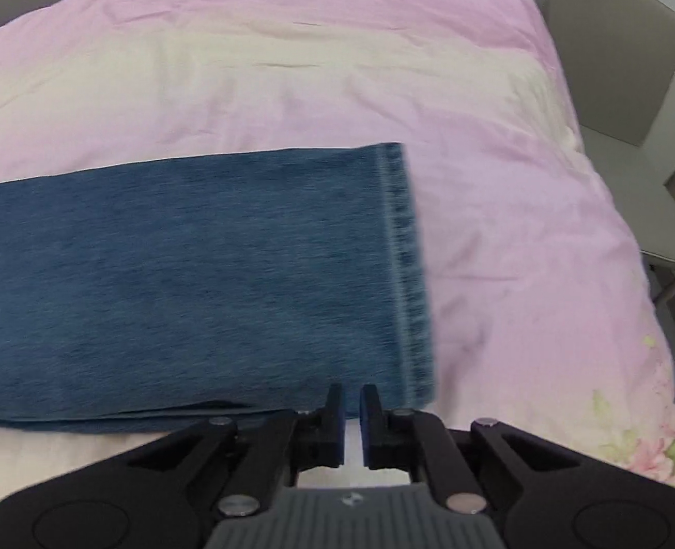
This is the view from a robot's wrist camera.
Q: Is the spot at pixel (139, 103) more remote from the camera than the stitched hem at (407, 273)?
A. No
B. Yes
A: B.
